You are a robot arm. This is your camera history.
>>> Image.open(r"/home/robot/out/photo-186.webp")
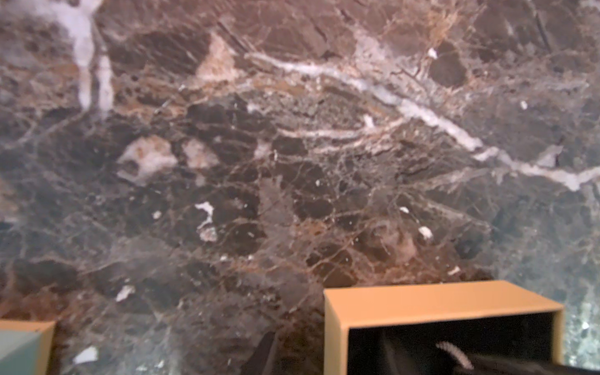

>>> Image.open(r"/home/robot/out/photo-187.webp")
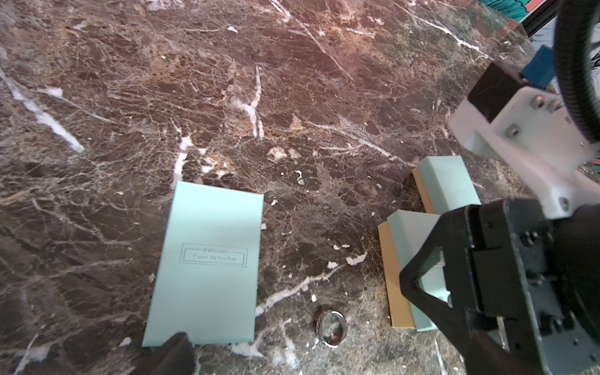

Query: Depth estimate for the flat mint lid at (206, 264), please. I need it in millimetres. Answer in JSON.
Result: {"result_mm": 158}
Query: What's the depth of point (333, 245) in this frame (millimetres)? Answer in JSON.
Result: {"result_mm": 221}
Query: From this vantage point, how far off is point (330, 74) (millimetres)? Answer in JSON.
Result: {"result_mm": 293}
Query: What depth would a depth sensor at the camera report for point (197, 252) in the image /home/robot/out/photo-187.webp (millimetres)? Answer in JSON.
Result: {"result_mm": 159}
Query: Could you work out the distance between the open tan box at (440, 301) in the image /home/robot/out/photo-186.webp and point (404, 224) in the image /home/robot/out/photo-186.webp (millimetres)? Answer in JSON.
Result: {"result_mm": 28}
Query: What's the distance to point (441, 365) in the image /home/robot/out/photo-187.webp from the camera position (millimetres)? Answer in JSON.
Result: {"result_mm": 215}
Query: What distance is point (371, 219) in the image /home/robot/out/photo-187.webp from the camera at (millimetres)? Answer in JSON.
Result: {"result_mm": 244}
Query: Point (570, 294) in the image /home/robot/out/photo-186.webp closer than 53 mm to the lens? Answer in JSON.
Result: {"result": false}
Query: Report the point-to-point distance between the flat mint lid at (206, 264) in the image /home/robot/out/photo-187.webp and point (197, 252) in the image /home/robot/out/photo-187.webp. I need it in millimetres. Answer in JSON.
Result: {"result_mm": 8}
